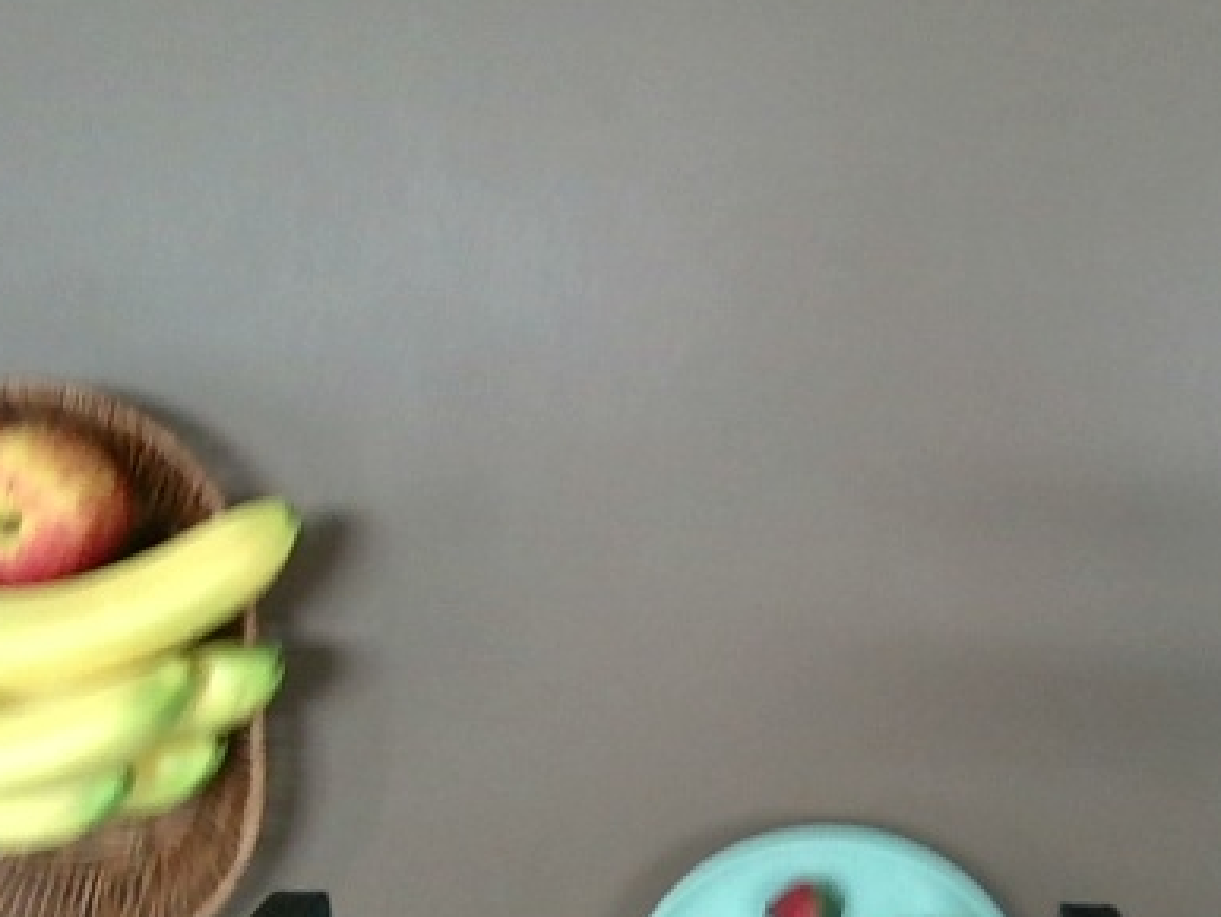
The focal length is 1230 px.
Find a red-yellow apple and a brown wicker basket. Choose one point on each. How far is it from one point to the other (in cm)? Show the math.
Red-yellow apple: at (30, 498), depth ≈ 52.0 cm
Brown wicker basket: at (68, 902), depth ≈ 59.3 cm
Offset in the image plane ≈ 19.8 cm
Depth offset = 59.3 - 52.0 = 7.3 cm
Straight-line distance = sqrt(offset in the image plane^2 + depth offset^2) = sqrt(19.8^2 + 7.3^2) = 21.1 cm
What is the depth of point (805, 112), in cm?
55.7
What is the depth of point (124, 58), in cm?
56.0
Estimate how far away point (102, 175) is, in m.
0.567
